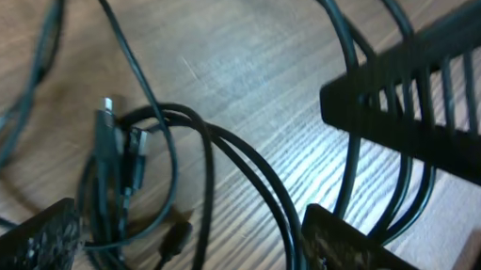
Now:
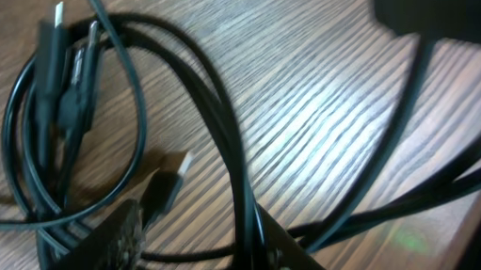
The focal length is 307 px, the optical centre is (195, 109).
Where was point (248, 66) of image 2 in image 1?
[251, 134]
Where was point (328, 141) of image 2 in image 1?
[318, 194]
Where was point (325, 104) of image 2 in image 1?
[315, 164]
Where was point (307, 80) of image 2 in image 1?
[299, 144]
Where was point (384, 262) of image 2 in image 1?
out of view
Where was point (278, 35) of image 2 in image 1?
[274, 109]
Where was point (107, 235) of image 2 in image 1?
on the gripper
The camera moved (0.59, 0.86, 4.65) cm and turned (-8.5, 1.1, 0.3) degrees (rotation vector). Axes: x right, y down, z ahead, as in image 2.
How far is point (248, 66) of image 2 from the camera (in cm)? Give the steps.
Same point in image 1: (251, 134)
Lens distortion: small
Without the rotation = (251, 134) rotated by (8.5, -1.1, -0.3) degrees = (245, 88)
Disparity in y = 88 - 66 = 22 px
Pixels from centre = 88 - 109 = -21 px
Depth = (focal length * move down - pixels from centre * move ahead) / disparity = (307 * 0.86 - (-21) * 4.65) / 22 = (264.02 - (-97.65)) / 22 = 361.67 / 22 = 16.4 cm
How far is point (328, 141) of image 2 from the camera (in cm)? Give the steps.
Same point in image 1: (318, 194)
Lens distortion: small
Without the rotation = (318, 194) rotated by (8.5, -1.1, -0.3) degrees = (308, 146)
Disparity in x = 308 - 328 = -20 px
Pixels from centre = 308 - 195 = 113 px
Depth = (focal length * move right - pixels from centre * move ahead) / disparity = (307 * 0.59 - 113 * 4.65) / (-20) = (181.13 - 525.45) / (-20) = -344.32 / (-20) = 17.2 cm
